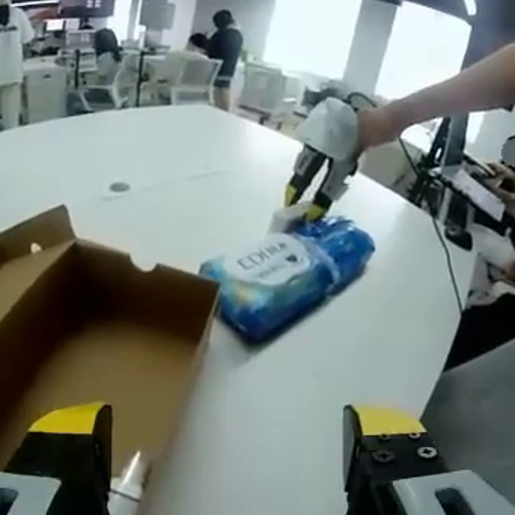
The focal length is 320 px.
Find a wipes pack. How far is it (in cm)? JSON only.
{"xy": [274, 280], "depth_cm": 33.0}
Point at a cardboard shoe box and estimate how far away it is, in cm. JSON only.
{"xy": [47, 321], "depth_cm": 27.0}
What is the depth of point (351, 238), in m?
0.445
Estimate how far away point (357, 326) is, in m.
0.392
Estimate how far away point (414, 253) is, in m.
0.571
